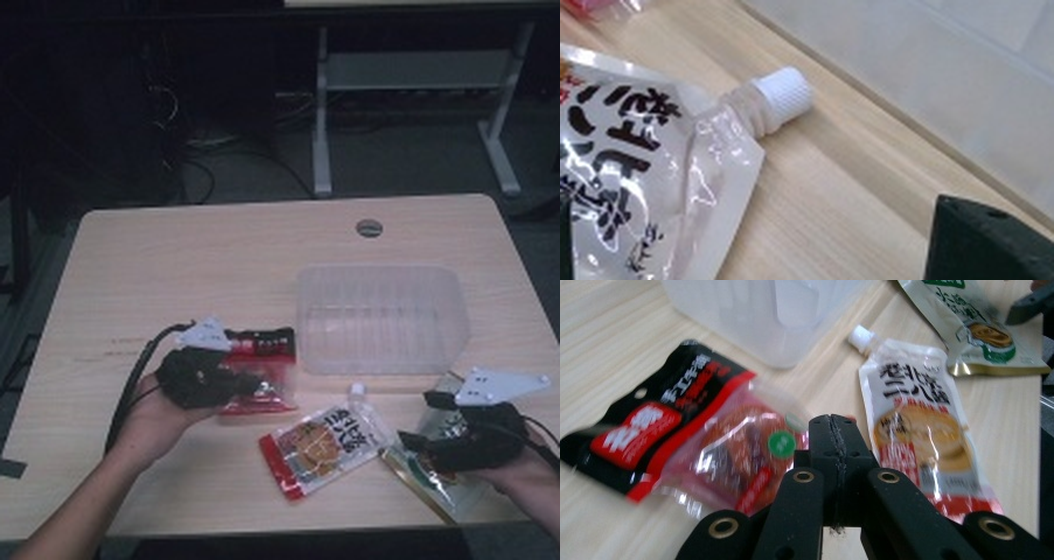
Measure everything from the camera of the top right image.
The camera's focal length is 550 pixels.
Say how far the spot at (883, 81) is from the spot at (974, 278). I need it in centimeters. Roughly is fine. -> 11 centimeters
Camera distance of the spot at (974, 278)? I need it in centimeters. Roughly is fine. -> 9 centimeters
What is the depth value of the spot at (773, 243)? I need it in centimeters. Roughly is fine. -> 17 centimeters
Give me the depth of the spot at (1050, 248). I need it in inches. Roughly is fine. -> 3 inches
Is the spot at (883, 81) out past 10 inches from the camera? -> no
